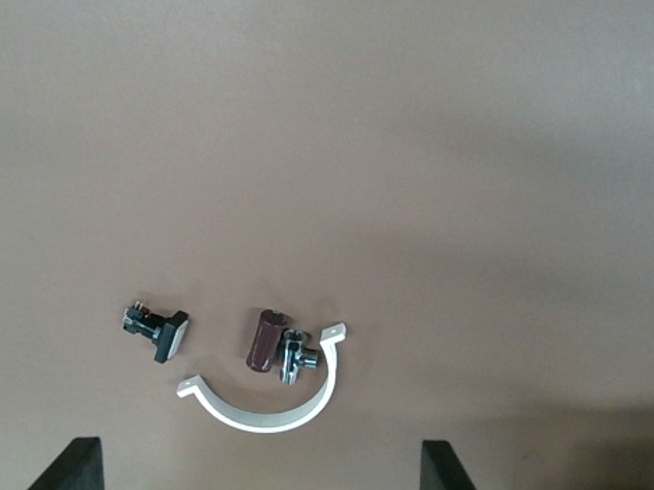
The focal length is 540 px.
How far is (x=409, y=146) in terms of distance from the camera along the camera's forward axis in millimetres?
504

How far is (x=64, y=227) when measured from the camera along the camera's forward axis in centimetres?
53.6

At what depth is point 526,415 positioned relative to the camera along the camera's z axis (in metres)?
0.601

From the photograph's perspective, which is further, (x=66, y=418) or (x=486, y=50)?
(x=66, y=418)

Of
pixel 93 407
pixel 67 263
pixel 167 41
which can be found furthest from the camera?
pixel 93 407

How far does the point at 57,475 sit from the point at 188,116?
0.420m

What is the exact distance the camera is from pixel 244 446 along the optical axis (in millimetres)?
625

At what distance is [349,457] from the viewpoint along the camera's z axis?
627 mm

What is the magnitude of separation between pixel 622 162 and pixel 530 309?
6.37 inches

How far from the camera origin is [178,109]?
19.48 inches

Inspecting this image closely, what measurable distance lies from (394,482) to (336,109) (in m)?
0.437

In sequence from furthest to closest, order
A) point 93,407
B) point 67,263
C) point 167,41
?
point 93,407, point 67,263, point 167,41

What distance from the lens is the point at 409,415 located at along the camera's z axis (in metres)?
0.605

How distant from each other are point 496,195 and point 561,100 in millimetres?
97

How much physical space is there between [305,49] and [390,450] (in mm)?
444

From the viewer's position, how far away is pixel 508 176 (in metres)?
0.512

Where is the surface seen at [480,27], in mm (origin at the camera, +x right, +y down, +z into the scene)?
(129, -183, 469)

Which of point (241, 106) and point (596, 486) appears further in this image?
point (596, 486)

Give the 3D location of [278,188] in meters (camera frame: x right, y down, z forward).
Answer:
(-0.047, -0.054, 0.519)

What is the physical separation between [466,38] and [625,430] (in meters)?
0.457

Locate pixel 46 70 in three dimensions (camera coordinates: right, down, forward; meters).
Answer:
(-0.258, -0.160, 0.484)

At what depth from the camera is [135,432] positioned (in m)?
0.621
